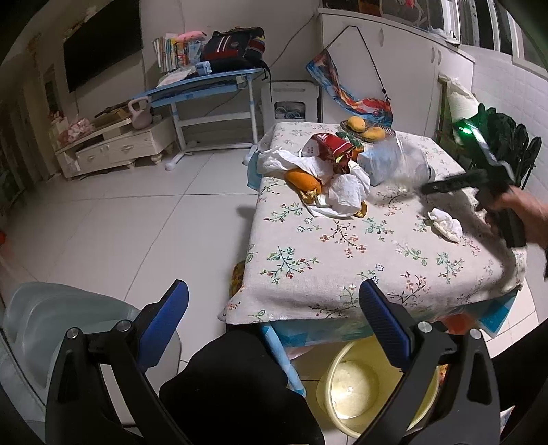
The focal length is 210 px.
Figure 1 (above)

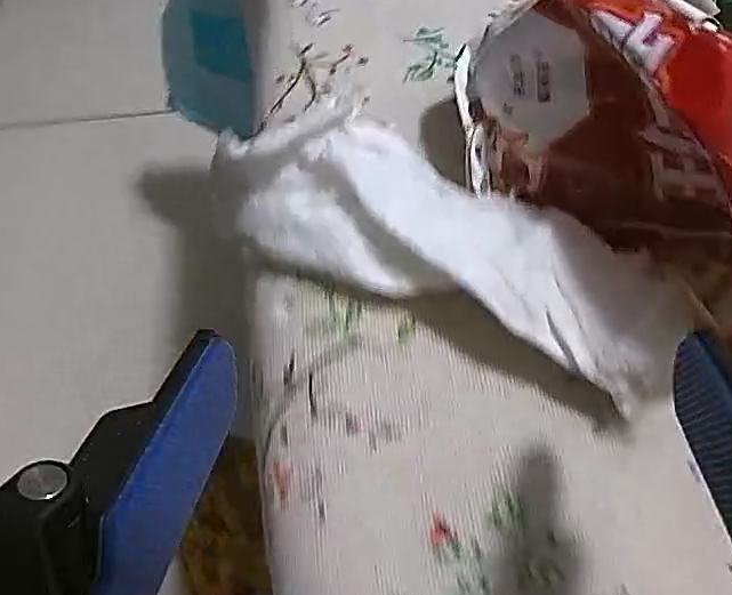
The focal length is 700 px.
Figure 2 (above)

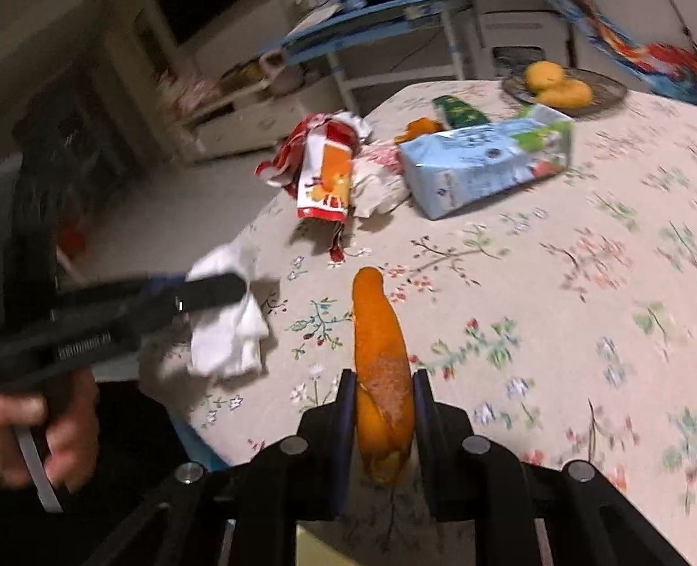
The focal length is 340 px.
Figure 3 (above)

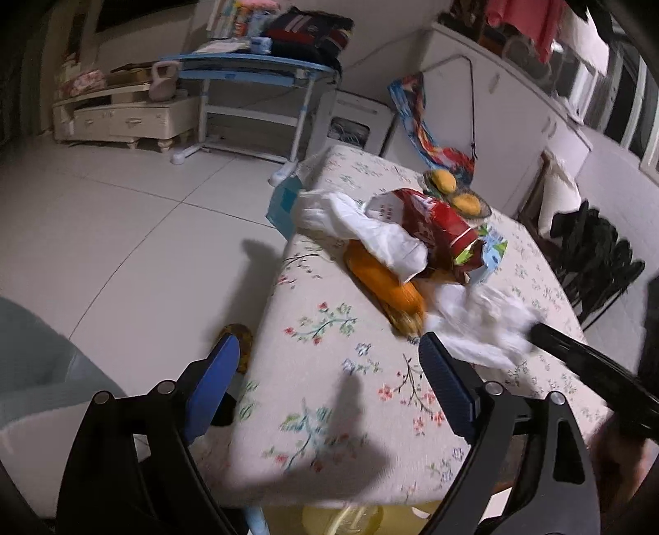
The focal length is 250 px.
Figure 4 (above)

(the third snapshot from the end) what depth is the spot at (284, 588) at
14.7 cm

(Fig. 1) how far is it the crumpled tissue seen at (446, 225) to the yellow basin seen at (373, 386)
43.5 cm

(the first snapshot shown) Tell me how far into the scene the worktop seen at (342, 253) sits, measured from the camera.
21.5 cm

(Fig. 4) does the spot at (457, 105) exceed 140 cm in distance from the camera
no

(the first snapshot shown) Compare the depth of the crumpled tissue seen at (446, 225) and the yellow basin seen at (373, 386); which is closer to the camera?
the crumpled tissue

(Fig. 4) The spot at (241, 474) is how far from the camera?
9.0 cm

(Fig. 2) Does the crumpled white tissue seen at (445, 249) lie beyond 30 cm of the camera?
no

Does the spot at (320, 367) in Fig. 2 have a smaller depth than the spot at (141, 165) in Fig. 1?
yes

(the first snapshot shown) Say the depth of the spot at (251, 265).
21.1 cm

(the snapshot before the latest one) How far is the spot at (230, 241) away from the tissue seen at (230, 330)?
122.0 cm

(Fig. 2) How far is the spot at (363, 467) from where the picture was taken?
15.8 cm

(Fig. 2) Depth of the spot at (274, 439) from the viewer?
16.6 cm

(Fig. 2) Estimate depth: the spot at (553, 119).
17.2 cm

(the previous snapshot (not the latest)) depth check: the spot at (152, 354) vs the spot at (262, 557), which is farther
the spot at (152, 354)

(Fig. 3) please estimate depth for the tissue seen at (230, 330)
16.8 cm

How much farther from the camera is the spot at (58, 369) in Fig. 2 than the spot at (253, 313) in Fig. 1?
45.9 cm

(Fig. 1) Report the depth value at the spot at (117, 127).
119.8 cm

